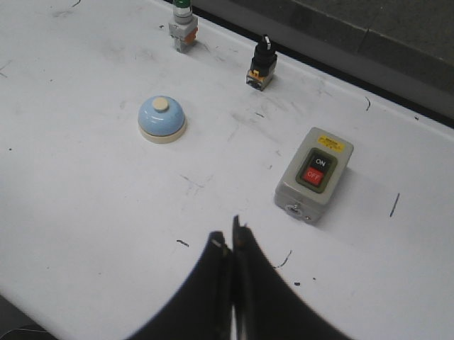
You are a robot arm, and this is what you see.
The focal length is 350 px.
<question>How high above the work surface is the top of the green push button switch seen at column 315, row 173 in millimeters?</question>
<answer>approximately 54 mm</answer>
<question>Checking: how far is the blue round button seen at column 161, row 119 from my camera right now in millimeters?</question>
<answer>approximately 430 mm</answer>
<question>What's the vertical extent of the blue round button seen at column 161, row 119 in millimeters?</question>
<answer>approximately 43 mm</answer>
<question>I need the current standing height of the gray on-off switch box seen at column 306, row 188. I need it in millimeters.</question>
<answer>approximately 54 mm</answer>
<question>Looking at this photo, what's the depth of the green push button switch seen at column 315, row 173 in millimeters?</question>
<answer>approximately 382 mm</answer>
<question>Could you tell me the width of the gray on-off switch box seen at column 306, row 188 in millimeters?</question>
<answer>approximately 53 mm</answer>
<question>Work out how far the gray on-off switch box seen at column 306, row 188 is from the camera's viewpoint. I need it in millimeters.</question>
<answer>approximately 375 mm</answer>
